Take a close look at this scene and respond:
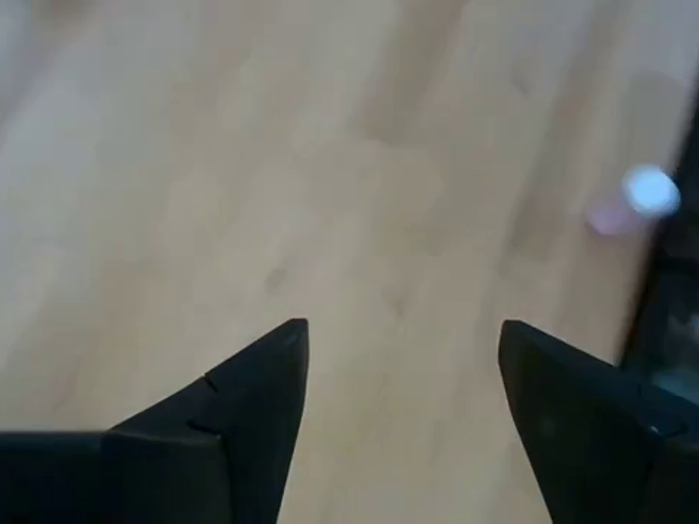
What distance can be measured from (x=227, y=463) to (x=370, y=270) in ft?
0.871

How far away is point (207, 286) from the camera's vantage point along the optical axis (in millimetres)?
328

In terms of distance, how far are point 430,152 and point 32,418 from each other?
0.326 metres

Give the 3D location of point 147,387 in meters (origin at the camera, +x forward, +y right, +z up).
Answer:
(0.312, -0.133, -0.083)

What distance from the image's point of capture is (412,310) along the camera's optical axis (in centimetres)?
31.9

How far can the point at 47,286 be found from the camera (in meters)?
0.332

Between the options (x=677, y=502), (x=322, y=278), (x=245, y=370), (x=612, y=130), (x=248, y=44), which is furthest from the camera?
(x=248, y=44)

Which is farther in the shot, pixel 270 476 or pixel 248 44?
pixel 248 44

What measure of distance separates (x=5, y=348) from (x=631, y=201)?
1.359 feet

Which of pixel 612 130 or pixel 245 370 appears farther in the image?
pixel 612 130

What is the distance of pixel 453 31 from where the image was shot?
37.1 centimetres

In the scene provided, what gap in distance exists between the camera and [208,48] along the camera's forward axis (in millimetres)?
375

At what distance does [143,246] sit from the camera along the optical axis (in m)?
0.336

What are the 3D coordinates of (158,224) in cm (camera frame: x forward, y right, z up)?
(34.0, -13.7, 2.6)

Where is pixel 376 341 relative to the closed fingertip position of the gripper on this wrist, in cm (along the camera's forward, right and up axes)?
(20.6, 0.5, -3.3)

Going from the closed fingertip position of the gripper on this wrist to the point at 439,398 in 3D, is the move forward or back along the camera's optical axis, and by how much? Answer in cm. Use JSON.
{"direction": "forward", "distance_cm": 19.6}

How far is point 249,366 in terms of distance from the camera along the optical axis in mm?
81

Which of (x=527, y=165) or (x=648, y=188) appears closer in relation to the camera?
(x=648, y=188)

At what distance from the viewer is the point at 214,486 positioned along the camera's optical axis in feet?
0.197

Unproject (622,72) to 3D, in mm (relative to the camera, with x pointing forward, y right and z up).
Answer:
(358, 212, 147)

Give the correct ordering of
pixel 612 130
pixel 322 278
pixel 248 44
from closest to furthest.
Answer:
pixel 322 278, pixel 612 130, pixel 248 44

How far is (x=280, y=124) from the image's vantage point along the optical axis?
0.356 m

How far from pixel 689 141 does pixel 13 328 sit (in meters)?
0.503

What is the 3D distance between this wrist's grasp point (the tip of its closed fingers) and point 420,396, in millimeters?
210

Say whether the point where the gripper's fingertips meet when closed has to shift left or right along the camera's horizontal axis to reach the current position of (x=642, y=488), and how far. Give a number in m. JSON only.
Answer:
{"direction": "right", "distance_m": 0.024}

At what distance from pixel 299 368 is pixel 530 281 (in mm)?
259

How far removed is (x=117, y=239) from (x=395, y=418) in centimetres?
23.0
